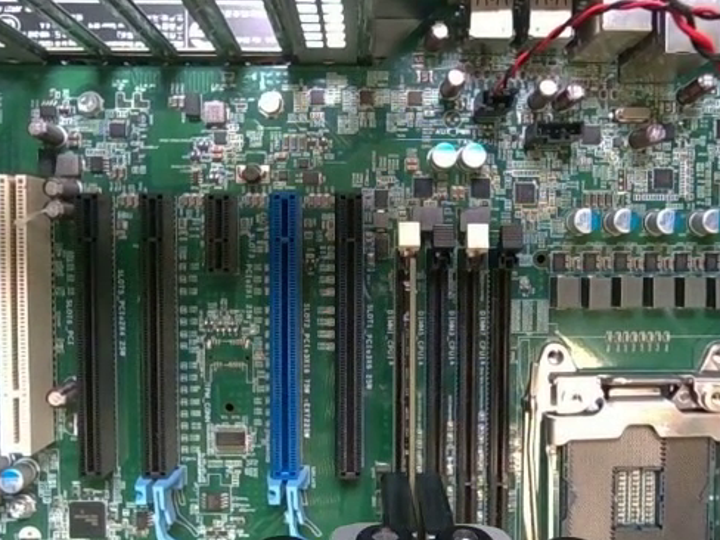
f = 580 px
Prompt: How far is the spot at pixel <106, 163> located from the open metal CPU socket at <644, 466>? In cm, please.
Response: 20.4 centimeters

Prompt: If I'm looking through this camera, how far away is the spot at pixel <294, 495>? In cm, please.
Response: 18.1 centimeters

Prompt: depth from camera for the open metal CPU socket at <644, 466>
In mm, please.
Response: 190 millimeters

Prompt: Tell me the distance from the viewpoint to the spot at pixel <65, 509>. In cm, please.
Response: 19.3 centimeters

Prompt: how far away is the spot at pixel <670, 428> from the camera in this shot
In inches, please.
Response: 7.4 inches

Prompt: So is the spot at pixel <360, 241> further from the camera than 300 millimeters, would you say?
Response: Nope

